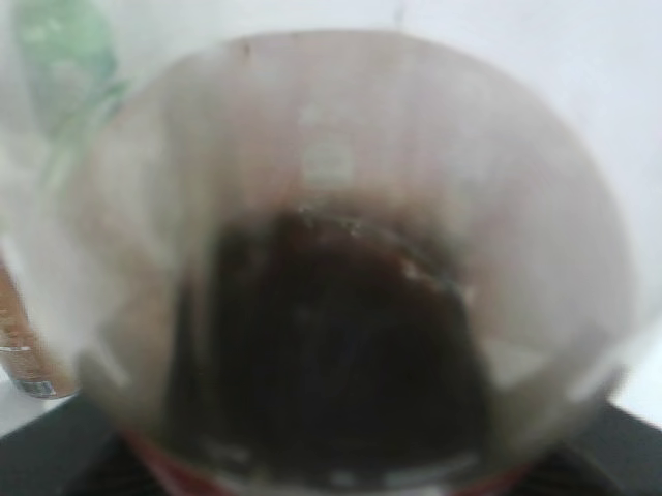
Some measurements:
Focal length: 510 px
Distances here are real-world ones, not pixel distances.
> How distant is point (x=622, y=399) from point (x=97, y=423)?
0.312 m.
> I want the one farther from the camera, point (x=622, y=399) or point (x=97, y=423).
Point (x=622, y=399).
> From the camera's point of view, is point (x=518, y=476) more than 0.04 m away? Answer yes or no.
Yes.
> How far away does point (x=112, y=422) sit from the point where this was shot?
0.073 m.
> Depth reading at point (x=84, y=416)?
0.073 m.
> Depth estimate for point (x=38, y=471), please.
0.059 m.
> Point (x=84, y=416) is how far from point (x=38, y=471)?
0.014 m.
